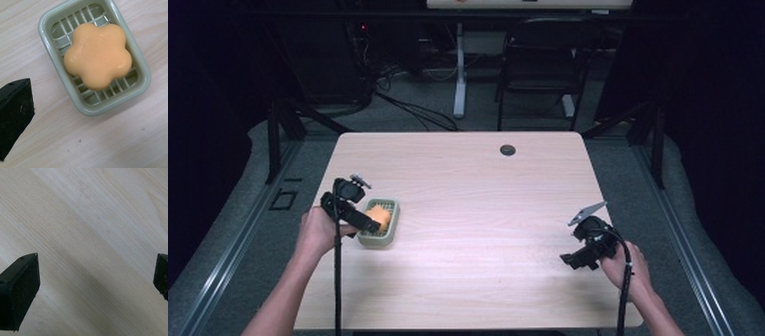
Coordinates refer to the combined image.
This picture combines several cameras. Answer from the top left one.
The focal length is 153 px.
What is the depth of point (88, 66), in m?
0.14
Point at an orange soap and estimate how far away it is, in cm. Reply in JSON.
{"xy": [99, 55], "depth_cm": 14.1}
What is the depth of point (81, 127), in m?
0.19
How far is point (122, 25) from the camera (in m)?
0.15
